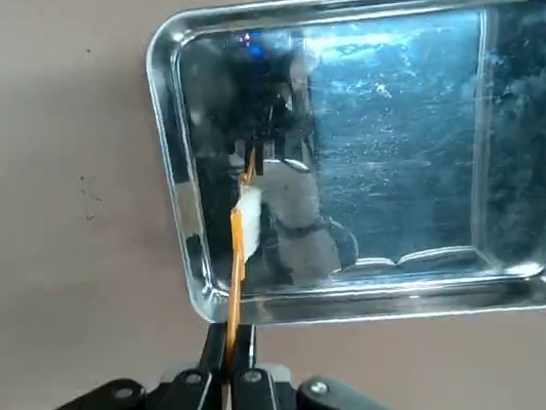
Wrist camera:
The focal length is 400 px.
Estimate the camera's range to the spot at pixel (246, 31). In millimetres, please.
223 millimetres.
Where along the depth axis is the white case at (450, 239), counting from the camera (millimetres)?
This image doesn't seem to have a white case in it.
